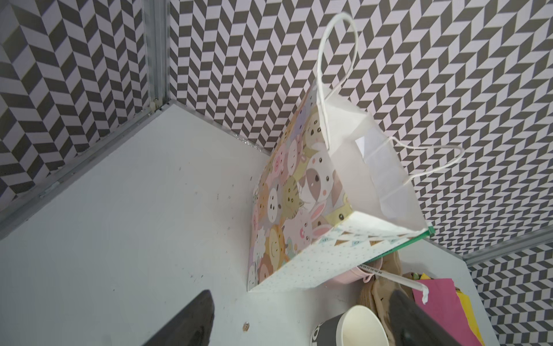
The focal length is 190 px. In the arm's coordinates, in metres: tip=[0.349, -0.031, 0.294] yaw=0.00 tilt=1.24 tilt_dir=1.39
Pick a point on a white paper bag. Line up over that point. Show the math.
White paper bag: at (314, 209)
Going straight down, the gripper lands: below the picture
Offset right in the picture ≈ 0.043 m
Offset up in the picture ≈ 0.091 m
Picture right, in the arm's axes = (cos(yaw), sin(yaw)) = (cos(0.00), sin(0.00)) = (1.000, 0.000)
Picture up, in the arm's axes = (-sin(yaw), cos(yaw)) = (0.000, 1.000)
Move = offset right · picture right + offset up · picture up = 0.043 · (1.000, 0.000) + 0.091 · (0.000, 1.000) = (0.043, 0.091) m
New position = tip + move = (0.349, -0.031) + (0.043, 0.091) = (0.392, 0.060) m
Length of the move = √(0.043² + 0.091²) = 0.101 m
Lined up before moving (within 0.02 m)? 0.101 ≥ 0.02, so no
